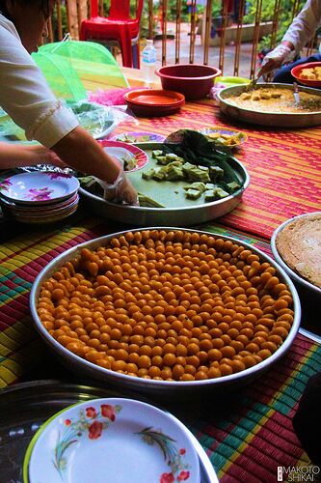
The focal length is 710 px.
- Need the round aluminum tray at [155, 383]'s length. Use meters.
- around 0.50 m
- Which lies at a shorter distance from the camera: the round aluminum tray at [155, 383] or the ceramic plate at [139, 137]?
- the round aluminum tray
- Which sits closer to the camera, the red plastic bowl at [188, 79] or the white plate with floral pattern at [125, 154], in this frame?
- the white plate with floral pattern
